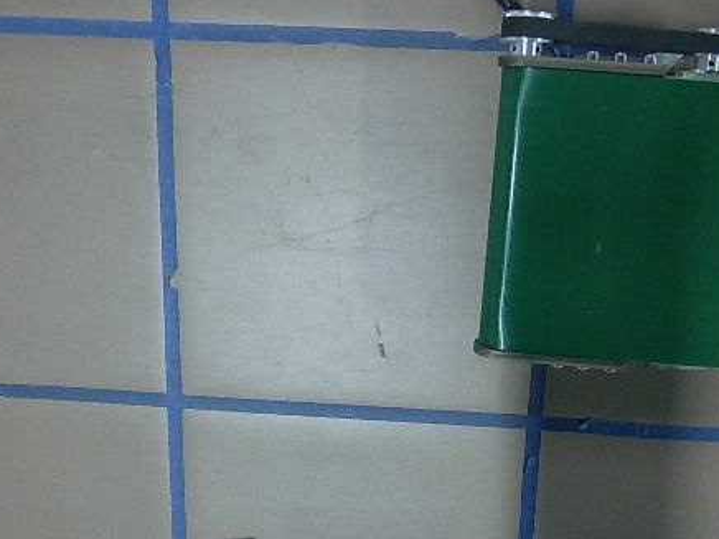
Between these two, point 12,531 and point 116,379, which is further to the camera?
point 12,531

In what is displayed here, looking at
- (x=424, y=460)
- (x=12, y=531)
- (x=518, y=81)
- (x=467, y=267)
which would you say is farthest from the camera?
(x=12, y=531)

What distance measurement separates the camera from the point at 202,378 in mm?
520

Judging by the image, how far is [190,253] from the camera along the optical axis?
1.644 feet

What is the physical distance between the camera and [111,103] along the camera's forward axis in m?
0.486

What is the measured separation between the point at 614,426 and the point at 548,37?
0.837ft

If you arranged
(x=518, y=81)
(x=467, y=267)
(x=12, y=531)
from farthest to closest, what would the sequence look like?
1. (x=12, y=531)
2. (x=467, y=267)
3. (x=518, y=81)

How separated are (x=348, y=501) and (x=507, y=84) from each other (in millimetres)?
301

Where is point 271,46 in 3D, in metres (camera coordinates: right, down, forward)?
(-0.052, -0.133, 0.464)

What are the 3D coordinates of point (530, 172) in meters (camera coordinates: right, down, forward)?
(0.088, -0.050, 0.389)

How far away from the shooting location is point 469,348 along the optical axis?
48.9 cm

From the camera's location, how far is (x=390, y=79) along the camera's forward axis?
1.504 feet

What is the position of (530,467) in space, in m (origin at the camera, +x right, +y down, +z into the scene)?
(0.114, 0.132, 0.501)

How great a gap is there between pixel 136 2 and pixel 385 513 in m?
0.363

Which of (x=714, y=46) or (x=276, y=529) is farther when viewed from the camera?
(x=276, y=529)

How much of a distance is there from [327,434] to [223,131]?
0.684ft

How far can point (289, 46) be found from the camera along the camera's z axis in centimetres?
46.3

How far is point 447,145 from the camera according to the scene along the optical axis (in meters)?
0.462

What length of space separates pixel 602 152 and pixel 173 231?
27.1cm

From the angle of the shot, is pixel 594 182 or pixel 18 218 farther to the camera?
pixel 18 218

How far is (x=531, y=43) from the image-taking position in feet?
1.229

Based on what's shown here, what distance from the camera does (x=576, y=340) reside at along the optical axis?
0.399 m

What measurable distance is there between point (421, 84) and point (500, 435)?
23.2 centimetres
